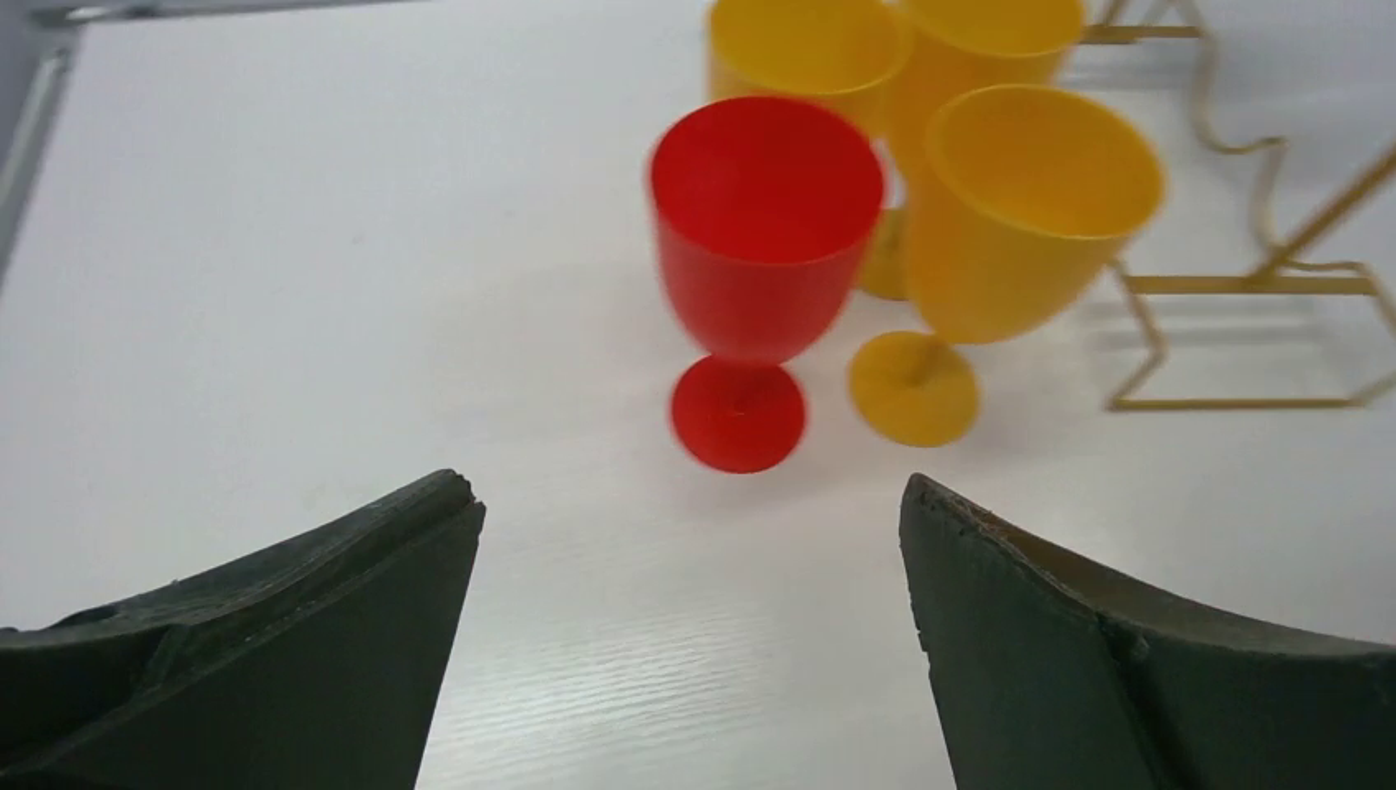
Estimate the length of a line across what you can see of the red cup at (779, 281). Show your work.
True span ≈ 6.6 cm
Edge pixels: (667, 292), (854, 274)
Span in pixels = √((854 − 667)² + (292 − 274)²) = 188 px
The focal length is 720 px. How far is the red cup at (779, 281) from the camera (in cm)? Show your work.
Distance = focal length × true span / span in pixels = 720 × 6.6 / 188 = 25.3 cm
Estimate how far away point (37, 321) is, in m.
0.394
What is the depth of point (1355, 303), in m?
0.448
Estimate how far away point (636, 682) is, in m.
0.316
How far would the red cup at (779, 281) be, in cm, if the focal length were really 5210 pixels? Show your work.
Distance = focal length × true span / span in pixels = 5210 × 6.6 / 188 = 182.9 cm
